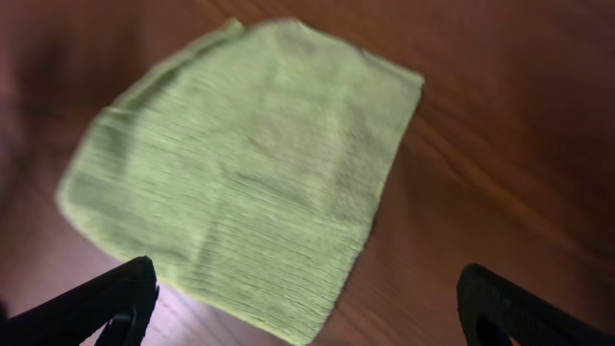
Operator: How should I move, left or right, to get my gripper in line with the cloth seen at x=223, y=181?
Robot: left
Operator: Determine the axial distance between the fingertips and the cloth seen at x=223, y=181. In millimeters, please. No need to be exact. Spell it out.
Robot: two hundred twelve millimetres
